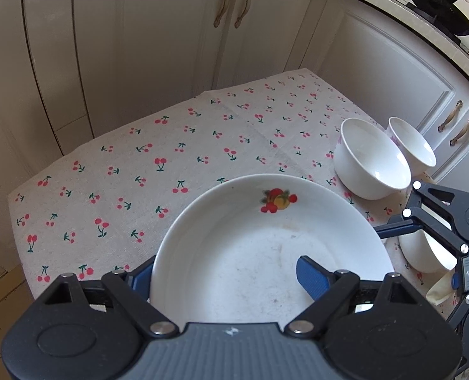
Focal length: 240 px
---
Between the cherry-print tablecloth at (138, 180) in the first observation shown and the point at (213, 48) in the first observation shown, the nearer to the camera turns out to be the cherry-print tablecloth at (138, 180) in the first observation shown.
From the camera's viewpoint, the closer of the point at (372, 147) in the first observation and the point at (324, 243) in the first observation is the point at (324, 243) in the first observation.
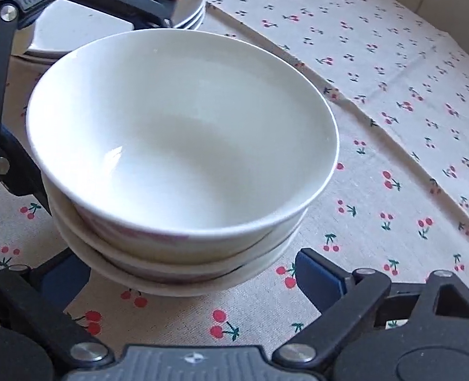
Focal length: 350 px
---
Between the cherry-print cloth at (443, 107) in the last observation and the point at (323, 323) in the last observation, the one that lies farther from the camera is the cherry-print cloth at (443, 107) in the last observation.
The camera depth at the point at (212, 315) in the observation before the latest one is 0.133 metres.
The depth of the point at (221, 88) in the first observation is 0.693 metres.
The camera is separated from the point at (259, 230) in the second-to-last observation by 0.166 metres.
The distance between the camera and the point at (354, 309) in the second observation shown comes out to 0.077 metres.
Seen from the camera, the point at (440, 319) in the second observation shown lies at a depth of 0.065 metres.
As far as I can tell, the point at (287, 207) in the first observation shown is 0.173 metres from the camera.
